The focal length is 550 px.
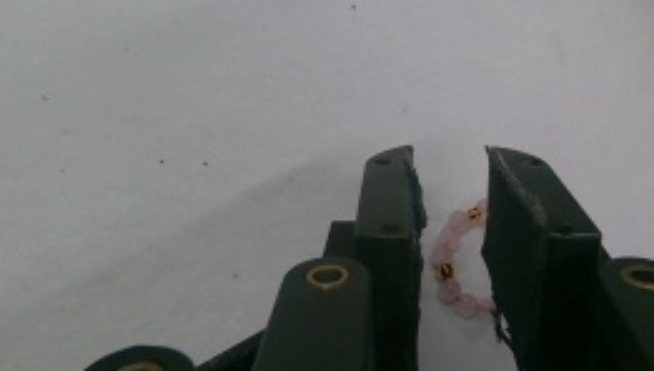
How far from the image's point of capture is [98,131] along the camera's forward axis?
12.2cm

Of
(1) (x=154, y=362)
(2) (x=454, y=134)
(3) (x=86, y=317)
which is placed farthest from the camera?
(2) (x=454, y=134)

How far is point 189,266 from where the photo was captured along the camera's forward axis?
0.368 feet

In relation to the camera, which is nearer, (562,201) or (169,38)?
(562,201)

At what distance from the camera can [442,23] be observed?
140 mm

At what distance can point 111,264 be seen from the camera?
111mm

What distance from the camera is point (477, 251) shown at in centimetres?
11.6

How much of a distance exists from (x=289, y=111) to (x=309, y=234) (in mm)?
30

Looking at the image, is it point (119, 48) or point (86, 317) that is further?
point (119, 48)

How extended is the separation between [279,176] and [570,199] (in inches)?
2.52

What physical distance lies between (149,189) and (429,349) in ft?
0.22

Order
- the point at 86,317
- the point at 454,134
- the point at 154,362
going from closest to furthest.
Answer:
the point at 154,362 → the point at 86,317 → the point at 454,134

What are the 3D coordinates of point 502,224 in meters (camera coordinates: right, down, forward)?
(0.029, 0.006, 0.086)

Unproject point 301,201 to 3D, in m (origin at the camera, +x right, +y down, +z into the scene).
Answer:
(-0.005, 0.003, 0.119)

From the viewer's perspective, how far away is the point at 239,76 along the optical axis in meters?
0.13

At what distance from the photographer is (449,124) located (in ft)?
0.42

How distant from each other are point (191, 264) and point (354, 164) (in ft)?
0.13

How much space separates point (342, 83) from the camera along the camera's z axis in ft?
0.43

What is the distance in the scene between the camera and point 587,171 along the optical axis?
126 millimetres

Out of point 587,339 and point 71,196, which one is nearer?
point 587,339

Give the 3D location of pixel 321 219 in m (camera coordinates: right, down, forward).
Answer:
(-0.001, 0.007, 0.117)

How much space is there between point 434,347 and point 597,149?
0.07 meters

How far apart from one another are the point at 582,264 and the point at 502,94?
0.241 feet
